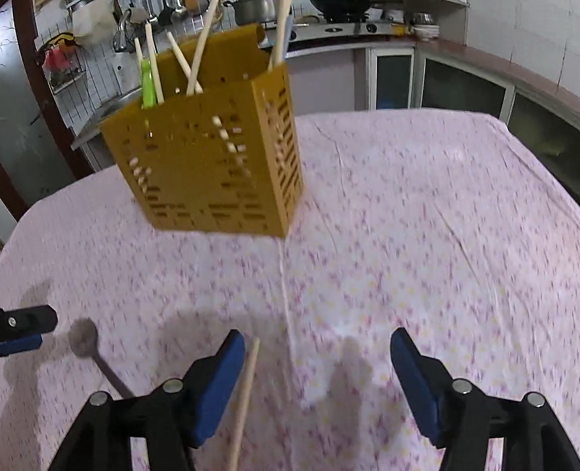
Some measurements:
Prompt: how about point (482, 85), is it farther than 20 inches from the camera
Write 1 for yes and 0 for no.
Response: 1

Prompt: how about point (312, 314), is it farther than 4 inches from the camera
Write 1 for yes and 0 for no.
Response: 1

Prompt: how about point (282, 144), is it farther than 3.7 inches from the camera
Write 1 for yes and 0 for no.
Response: 1

